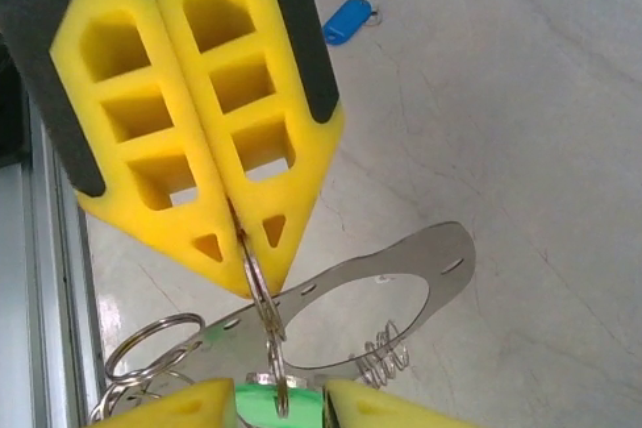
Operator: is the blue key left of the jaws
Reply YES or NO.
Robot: NO
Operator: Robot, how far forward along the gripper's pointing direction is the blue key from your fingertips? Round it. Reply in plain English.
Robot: The along-axis distance from the fingertips to the blue key works out to 35 centimeters.
